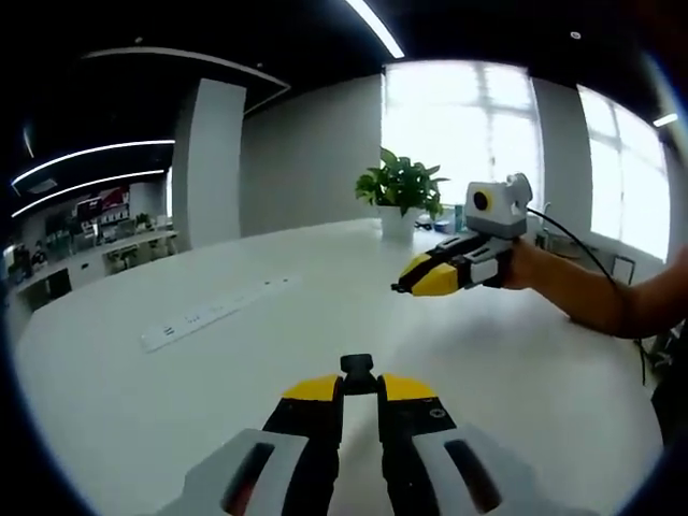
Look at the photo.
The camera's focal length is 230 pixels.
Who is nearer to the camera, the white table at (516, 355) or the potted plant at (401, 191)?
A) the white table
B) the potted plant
A
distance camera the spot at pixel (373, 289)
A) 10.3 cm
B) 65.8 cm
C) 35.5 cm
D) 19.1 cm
C
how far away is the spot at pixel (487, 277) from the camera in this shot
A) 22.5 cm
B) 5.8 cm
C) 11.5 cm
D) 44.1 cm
A
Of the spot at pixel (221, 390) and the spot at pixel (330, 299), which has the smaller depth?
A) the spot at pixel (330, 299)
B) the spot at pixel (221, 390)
B
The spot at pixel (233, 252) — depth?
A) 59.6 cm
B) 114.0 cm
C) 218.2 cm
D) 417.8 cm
A
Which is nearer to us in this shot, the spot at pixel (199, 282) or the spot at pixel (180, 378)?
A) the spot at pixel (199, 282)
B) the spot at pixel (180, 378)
B
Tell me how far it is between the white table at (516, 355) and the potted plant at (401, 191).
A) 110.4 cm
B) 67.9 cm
B
